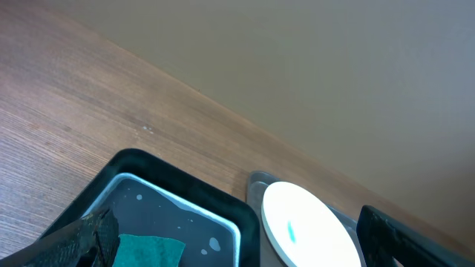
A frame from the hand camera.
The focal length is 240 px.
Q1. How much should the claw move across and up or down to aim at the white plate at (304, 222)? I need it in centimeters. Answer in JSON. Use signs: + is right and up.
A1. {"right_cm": 11.4, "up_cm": -24.4}

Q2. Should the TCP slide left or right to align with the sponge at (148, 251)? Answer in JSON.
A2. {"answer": "left"}

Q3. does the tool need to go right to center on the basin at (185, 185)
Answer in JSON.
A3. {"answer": false}

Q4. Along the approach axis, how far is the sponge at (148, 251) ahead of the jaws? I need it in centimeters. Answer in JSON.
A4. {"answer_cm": 7.3}

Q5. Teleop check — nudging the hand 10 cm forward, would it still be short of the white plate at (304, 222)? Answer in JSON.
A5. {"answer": true}

